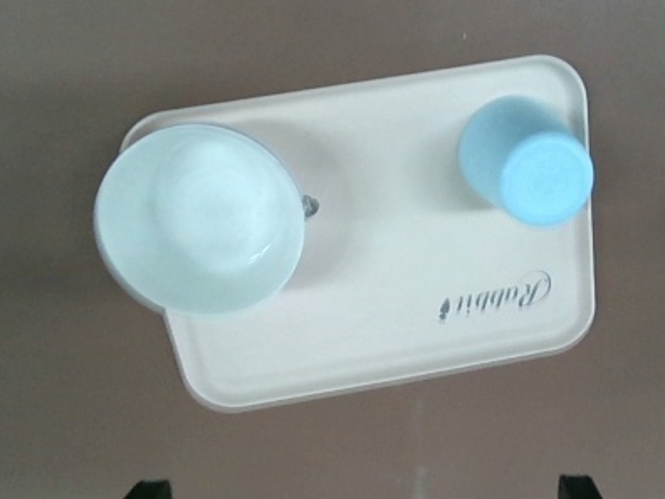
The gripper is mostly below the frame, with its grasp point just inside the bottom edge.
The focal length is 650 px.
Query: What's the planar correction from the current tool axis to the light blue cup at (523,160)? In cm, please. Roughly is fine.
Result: 7cm right and 9cm up.
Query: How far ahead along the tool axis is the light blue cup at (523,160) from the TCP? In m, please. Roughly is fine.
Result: About 0.20m.
